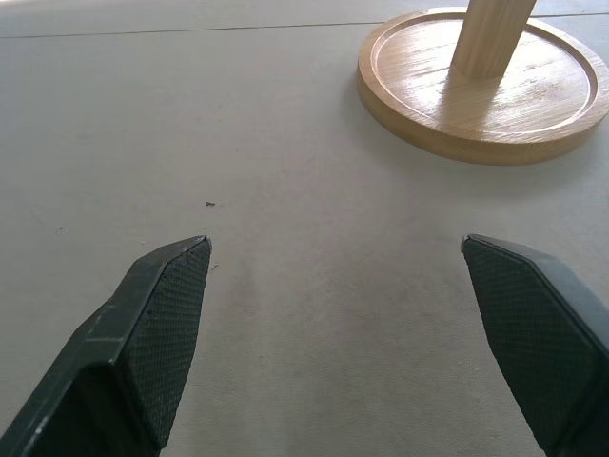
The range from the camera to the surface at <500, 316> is 0.080m.
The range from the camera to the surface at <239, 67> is 0.232m.
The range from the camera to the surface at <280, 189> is 0.167m.
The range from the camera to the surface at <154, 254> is 0.078m.
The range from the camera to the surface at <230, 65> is 0.234m.
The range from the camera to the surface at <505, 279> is 0.081m.
